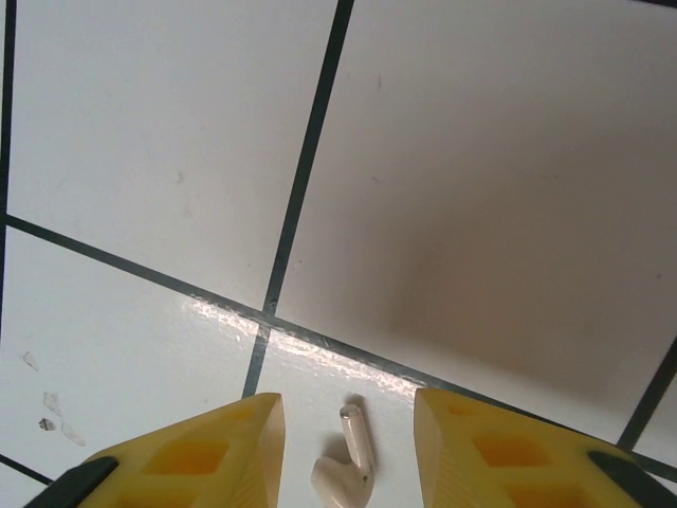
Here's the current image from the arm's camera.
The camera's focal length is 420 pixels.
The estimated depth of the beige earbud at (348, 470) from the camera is 4.8 in.
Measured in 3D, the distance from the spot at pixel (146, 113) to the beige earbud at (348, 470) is 4.7 in.
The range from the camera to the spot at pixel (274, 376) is 5.0 in.
